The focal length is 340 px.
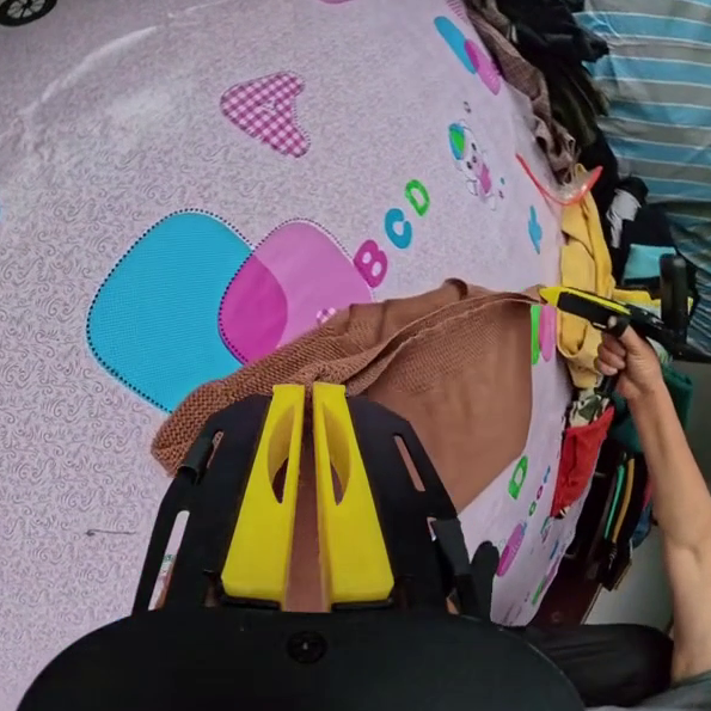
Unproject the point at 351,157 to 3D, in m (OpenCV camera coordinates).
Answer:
(0.003, -0.182, 0.285)

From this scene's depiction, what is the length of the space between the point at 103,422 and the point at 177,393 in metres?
0.052

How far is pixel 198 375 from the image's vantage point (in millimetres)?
205

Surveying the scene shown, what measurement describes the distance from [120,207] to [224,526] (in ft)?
0.660

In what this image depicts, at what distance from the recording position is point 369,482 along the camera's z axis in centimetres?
8.4

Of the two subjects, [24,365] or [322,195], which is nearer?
[24,365]

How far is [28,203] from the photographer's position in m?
0.125

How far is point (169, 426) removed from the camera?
7.32 inches

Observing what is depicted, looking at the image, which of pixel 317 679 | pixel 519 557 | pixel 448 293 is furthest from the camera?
pixel 519 557

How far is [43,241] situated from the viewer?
0.443 feet

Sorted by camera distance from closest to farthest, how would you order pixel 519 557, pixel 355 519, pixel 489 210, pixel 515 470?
pixel 355 519
pixel 489 210
pixel 515 470
pixel 519 557

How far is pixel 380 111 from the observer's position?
31.0 centimetres

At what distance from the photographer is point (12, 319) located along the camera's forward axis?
0.411 ft

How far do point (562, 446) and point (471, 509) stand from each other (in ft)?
1.657

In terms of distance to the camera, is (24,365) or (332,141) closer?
(24,365)

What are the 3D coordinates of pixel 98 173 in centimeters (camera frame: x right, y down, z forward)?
(-15.1, -11.9, 15.3)

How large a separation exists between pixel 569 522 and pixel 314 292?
143.9 cm

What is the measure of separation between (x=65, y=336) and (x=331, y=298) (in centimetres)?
19.6

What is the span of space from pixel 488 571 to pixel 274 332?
53.9 cm

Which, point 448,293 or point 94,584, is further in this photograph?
point 448,293

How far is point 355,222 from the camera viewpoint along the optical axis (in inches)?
11.36

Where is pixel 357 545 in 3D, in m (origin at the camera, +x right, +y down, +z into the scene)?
(0.002, 0.042, 0.068)

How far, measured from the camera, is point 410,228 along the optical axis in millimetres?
339
